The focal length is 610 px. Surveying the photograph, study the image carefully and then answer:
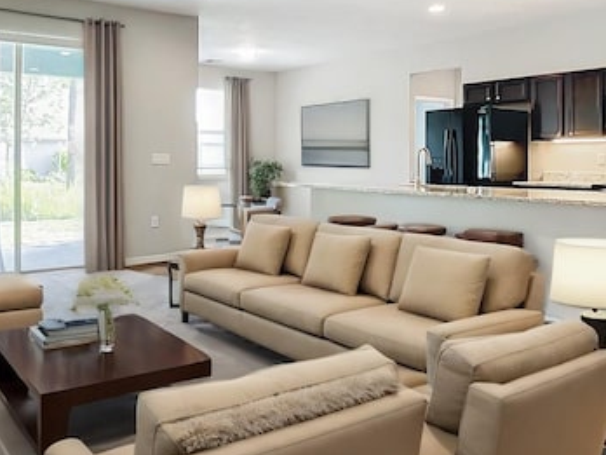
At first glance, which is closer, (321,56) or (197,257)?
(197,257)

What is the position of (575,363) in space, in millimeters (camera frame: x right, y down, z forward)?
(738, 364, 1804)

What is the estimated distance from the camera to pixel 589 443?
1.88 meters

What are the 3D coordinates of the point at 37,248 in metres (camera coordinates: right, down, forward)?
(-2.84, 0.22, 6.36)

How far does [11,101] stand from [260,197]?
220 inches

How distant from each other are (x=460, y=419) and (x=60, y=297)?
4394mm

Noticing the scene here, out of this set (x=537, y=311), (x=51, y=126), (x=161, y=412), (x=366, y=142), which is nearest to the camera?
(x=161, y=412)

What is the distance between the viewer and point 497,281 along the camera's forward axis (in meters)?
3.29

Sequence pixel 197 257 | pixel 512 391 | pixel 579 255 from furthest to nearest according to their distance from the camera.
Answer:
pixel 197 257, pixel 579 255, pixel 512 391

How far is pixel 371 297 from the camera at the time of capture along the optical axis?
3.84 meters

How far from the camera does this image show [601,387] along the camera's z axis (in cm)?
186

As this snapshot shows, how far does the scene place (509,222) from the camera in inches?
198

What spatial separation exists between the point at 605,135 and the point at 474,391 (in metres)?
6.44

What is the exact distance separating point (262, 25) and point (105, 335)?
5710 millimetres

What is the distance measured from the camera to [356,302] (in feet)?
12.0

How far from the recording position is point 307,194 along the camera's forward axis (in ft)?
35.4

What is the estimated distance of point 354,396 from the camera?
147cm

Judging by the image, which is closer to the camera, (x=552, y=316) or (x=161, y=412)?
(x=161, y=412)

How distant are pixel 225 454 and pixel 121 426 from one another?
1.91m

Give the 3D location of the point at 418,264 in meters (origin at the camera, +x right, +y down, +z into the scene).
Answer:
(0.62, 0.19, 3.47)

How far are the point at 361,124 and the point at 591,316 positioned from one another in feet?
24.7

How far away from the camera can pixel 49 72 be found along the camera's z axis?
6.23 meters

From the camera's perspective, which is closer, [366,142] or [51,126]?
[51,126]
